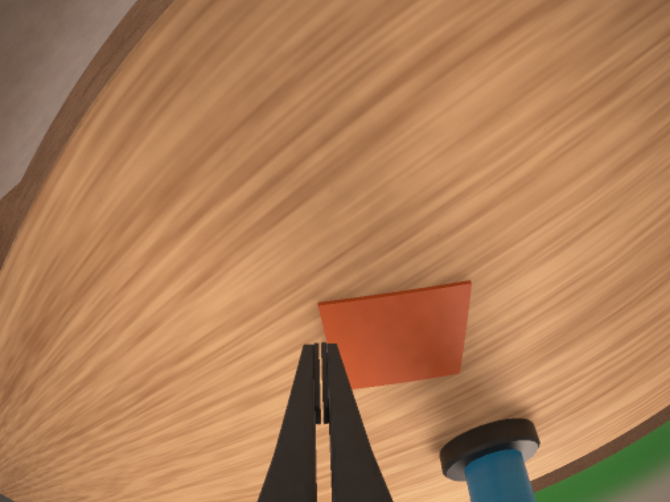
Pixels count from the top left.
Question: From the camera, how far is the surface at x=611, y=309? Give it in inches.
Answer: 8.3 inches

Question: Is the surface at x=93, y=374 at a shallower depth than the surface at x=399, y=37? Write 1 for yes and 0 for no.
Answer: 0

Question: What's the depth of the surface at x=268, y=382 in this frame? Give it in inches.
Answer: 9.1 inches

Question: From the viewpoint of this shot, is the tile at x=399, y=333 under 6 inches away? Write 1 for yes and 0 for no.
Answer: 0

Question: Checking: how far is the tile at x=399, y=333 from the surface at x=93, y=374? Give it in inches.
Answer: 8.2 inches

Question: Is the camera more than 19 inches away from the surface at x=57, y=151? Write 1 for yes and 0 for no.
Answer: 1

